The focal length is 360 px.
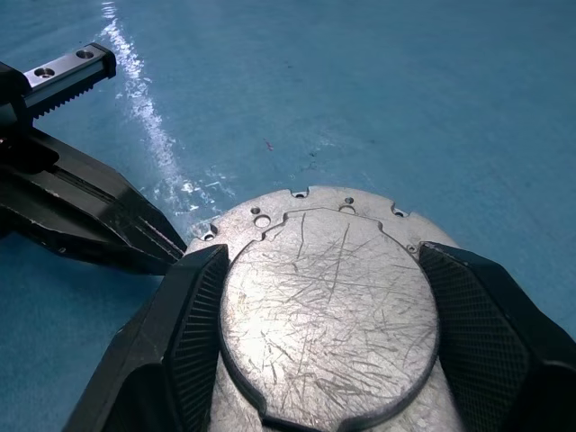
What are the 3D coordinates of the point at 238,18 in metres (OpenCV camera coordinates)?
(-0.040, -0.174, 0.307)

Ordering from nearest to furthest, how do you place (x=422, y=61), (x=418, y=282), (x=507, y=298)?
1. (x=507, y=298)
2. (x=418, y=282)
3. (x=422, y=61)

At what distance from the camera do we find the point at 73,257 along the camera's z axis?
121mm

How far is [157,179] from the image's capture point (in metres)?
0.183

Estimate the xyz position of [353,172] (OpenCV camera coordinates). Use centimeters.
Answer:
(3.6, -2.4, 18.8)

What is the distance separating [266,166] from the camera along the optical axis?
0.191 meters

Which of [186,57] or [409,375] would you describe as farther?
[186,57]

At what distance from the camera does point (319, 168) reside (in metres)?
0.190

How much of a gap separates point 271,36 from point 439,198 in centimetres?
19.7

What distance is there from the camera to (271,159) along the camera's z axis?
0.636 ft

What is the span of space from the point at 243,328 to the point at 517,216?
154 mm

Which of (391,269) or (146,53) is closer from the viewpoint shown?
(391,269)

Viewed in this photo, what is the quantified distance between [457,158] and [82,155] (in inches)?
7.23

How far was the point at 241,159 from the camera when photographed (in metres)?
0.193

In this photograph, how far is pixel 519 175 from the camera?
0.189 meters

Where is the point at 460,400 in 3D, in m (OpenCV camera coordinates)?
(0.038, 0.039, 0.076)

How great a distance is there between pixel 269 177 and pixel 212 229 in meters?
0.078

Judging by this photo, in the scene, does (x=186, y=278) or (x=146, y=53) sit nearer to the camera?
(x=186, y=278)

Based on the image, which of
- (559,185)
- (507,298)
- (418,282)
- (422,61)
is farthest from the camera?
(422,61)

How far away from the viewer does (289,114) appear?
21.9 cm

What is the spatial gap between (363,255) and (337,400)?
3.8 cm

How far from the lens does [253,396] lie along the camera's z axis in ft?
0.240

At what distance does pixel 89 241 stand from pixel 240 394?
7.2cm
